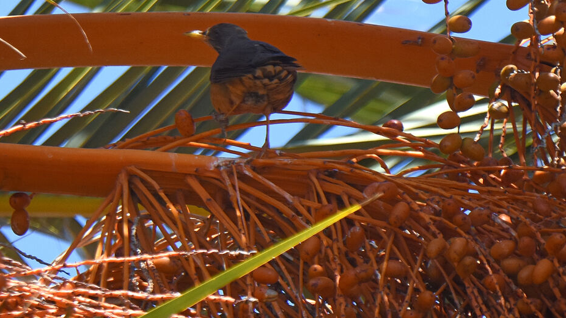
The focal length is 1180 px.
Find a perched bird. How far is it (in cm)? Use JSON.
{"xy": [247, 74], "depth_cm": 109.7}
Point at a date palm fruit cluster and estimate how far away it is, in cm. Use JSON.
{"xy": [450, 54], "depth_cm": 91.8}
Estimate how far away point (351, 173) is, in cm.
86.3
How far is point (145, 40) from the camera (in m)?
1.028
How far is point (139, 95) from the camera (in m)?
1.109
